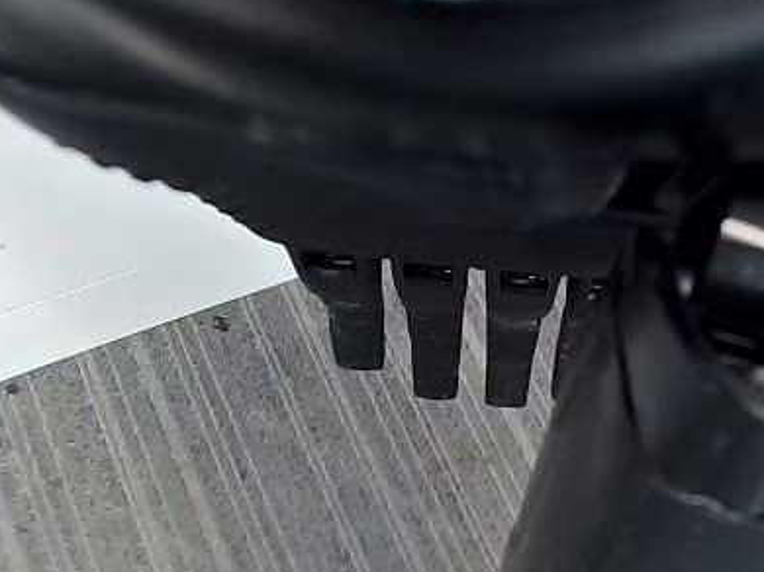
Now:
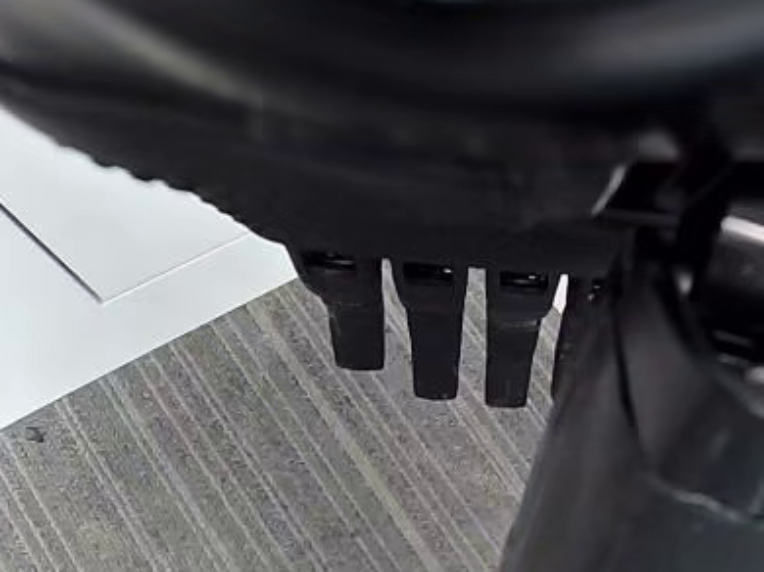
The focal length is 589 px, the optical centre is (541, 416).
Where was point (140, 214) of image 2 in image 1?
hidden
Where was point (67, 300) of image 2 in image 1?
hidden
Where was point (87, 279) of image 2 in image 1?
hidden
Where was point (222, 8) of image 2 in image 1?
on the gripper
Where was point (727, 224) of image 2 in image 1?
on the gripper
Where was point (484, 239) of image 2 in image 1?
on the gripper
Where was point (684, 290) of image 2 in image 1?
on the gripper
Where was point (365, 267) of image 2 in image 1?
on the gripper
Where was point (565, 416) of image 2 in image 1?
on the gripper
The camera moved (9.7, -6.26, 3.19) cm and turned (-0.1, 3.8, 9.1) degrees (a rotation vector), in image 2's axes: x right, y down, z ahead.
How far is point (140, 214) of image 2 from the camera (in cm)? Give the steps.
In image 1: hidden, so can't triangulate
Depth by eye ≈ 47.8 cm
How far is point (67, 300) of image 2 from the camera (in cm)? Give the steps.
In image 1: hidden, so can't triangulate
Depth by eye ≈ 51.0 cm
